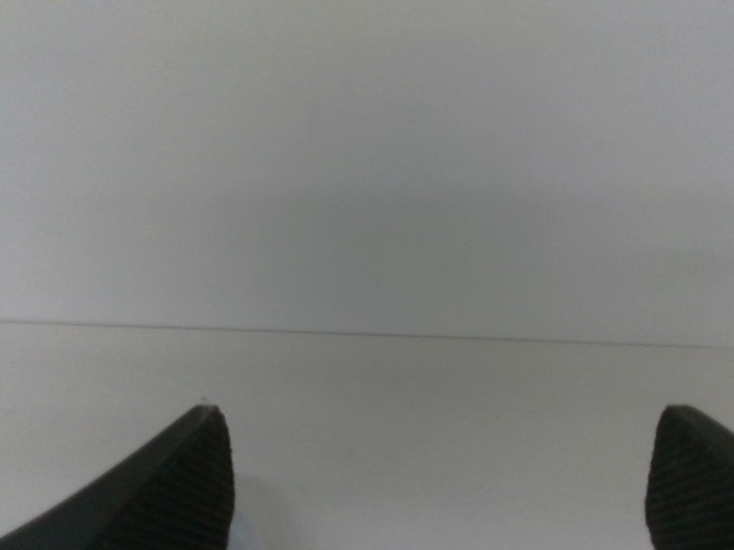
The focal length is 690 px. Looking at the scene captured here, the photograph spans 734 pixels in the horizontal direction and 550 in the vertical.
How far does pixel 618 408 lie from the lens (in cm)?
61.0

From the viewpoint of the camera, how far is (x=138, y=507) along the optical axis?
86 mm

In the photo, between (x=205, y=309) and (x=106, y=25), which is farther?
(x=205, y=309)

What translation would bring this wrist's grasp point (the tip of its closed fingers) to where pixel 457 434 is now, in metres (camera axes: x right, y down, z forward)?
(0.068, 0.111, 0.494)

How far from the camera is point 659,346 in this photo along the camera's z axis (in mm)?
657

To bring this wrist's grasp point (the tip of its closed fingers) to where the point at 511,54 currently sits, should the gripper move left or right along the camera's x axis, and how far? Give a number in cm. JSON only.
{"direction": "right", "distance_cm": 9.4}

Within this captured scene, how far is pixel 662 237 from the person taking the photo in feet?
1.893

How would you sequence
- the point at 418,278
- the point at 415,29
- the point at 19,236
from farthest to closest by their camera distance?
the point at 19,236 → the point at 418,278 → the point at 415,29

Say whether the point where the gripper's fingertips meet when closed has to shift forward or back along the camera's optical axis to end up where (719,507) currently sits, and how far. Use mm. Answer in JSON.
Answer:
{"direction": "back", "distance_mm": 25}

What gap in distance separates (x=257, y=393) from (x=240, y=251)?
0.139 metres

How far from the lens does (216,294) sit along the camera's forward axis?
2.399 ft

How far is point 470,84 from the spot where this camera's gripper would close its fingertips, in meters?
0.452

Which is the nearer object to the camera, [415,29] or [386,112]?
[415,29]

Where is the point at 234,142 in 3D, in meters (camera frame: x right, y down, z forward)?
(-0.114, -0.114, 0.604)

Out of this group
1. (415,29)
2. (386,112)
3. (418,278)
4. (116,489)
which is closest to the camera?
(116,489)

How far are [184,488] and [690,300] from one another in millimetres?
605

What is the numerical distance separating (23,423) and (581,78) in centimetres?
57.4

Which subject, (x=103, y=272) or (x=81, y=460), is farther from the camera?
(x=103, y=272)

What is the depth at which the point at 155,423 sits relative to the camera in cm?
64.8

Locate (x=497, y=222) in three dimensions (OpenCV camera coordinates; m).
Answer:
(0.114, -0.046, 0.600)

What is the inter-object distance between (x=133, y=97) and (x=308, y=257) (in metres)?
0.207

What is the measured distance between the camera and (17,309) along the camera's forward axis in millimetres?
809

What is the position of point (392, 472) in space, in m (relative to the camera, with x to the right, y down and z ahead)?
(0.022, 0.168, 0.590)

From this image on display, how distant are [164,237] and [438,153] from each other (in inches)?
11.47

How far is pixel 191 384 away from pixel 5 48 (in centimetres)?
33.4

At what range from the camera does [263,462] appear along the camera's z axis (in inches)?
24.30

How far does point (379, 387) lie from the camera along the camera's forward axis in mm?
665
